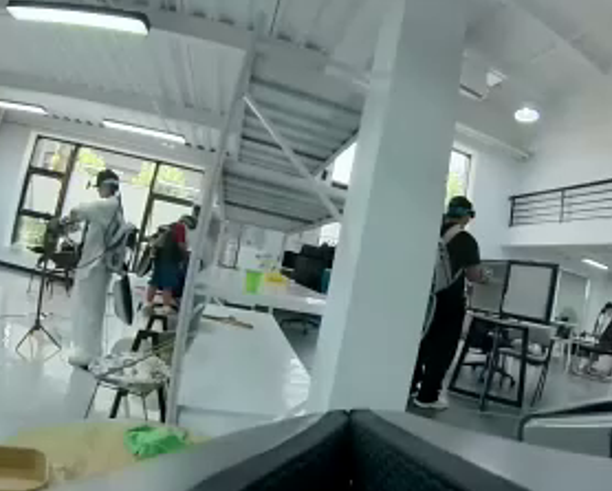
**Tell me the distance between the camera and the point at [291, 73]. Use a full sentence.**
From where the picture was taken, the point at [291, 73] is about 127 centimeters away.

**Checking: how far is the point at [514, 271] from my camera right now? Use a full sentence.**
The point at [514, 271] has a depth from the camera of 235 centimeters.

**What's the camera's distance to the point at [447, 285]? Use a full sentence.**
The distance from the camera to the point at [447, 285] is 279 centimeters.

